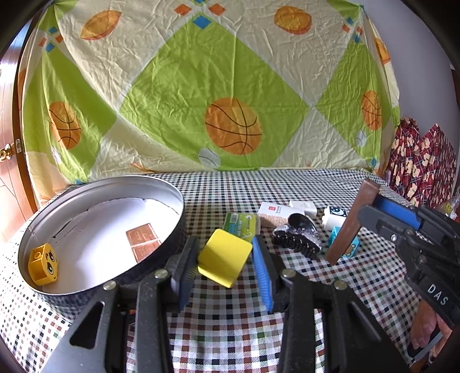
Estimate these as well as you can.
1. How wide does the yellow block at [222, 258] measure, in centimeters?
About 2.7 centimeters across.
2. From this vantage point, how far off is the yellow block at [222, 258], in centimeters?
I'd say 10.6 centimeters.
